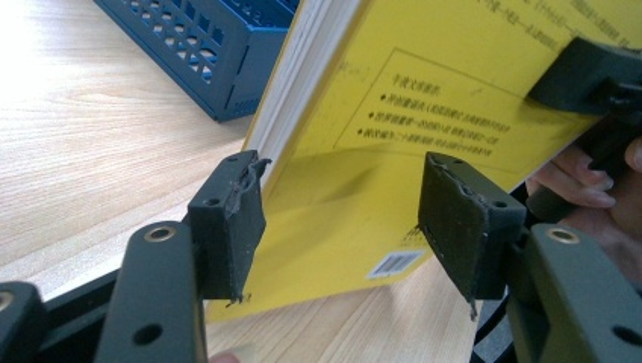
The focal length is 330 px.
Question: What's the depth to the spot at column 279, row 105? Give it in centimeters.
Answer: 9.6 centimeters

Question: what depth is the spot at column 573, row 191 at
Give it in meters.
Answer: 0.189 meters

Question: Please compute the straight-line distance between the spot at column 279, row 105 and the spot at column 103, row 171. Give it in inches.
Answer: 6.5 inches

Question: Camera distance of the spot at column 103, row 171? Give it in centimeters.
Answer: 20.5 centimeters

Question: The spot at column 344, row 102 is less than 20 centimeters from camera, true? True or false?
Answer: true

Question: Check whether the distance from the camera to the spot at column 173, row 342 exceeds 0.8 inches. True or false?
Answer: true

